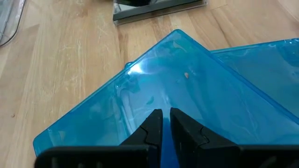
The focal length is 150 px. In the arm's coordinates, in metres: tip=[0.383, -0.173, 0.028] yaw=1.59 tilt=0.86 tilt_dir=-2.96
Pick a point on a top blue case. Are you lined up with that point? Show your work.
Top blue case: at (154, 88)
Spot straight below the gripper: (168, 123)
Error right in the image ≈ -0.010 m
Error up in the image ≈ 0.025 m
Image right, in the arm's axes = (cos(yaw), sin(yaw)) = (cos(1.59), sin(1.59)) = (-0.019, 1.000)
Image up, in the arm's axes = (-sin(yaw), cos(yaw)) = (-1.000, -0.019)
Move = error right · image right + error up · image up = -0.010 · (-0.019, 1.000) + 0.025 · (-1.000, -0.019) = (-0.025, -0.010) m
Target = tip + move = (0.383, -0.173) + (-0.025, -0.010) = (0.358, -0.183) m
Length of the move = √((-0.025)² + (-0.010)²) = 0.027 m
Lined up (within 0.02 m)? 0.027 ≥ 0.02, so no
